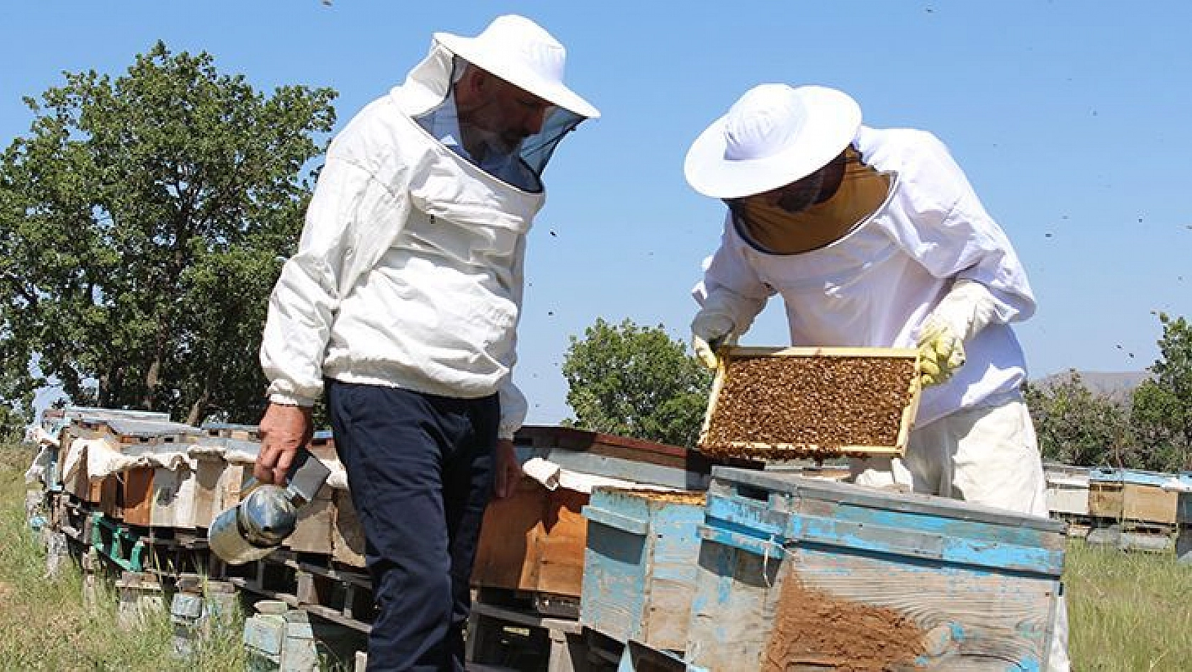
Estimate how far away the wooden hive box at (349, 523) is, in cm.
534.8
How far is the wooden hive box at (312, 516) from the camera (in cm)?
547.7
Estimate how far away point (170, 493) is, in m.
6.484
